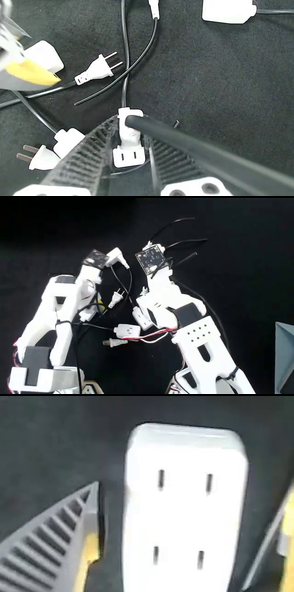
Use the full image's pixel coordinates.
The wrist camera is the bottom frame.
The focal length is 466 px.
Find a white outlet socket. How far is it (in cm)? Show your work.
Pixel: (182, 524)
Edges: (124, 517), (238, 527)
Apparent span = sqrt((238 - 124)**2 + (527 - 517)**2) = 114 px
Actual span ~ 3.0 cm
Depth = focal length * actual span / apparent span = 466 * 3.0 / 114 = 12.3 cm
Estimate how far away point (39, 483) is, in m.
0.143
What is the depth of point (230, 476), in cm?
11.6
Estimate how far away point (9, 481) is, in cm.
14.3
